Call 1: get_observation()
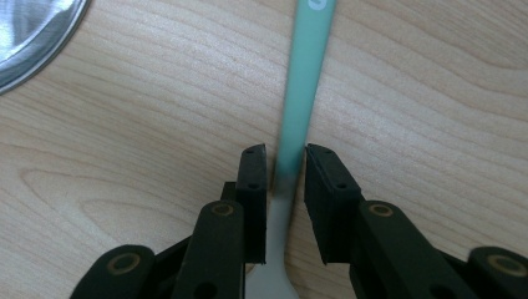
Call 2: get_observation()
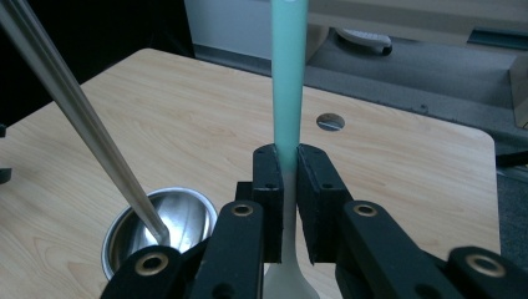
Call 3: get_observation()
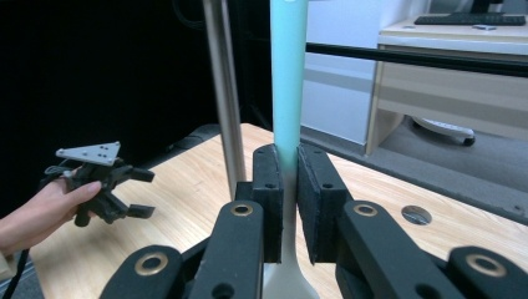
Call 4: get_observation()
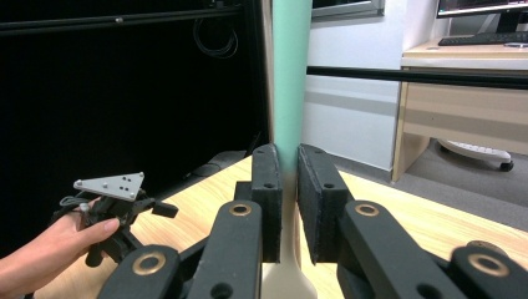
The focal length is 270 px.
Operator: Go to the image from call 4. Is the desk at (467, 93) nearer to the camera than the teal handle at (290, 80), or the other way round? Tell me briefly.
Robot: Looks like the teal handle.
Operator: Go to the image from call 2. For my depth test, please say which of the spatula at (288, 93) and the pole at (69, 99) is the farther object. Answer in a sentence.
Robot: The pole is deeper.
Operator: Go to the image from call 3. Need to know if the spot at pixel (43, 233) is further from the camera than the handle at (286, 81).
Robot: yes
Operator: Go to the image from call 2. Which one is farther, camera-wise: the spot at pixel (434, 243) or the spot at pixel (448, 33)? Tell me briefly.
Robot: Farther: the spot at pixel (448, 33)
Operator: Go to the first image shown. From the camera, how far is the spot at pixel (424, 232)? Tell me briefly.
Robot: Close to 0.118 m.
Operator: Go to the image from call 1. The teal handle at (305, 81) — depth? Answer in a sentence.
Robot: The camera is 0.108 m from the teal handle at (305, 81).
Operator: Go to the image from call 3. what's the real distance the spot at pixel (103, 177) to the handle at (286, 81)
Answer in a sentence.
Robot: I get 0.445 m.
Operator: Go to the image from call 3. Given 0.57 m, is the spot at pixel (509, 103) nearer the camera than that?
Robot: no
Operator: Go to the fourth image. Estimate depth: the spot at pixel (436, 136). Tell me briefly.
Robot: Looks like 1.390 m.
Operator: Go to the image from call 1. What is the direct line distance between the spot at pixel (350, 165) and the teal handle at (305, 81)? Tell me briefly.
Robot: Straight line: 0.040 m.
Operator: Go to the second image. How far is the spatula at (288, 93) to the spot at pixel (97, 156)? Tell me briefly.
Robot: Just about 0.206 m.
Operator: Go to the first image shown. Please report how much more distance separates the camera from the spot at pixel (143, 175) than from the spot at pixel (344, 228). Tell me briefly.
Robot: 0.044 m.
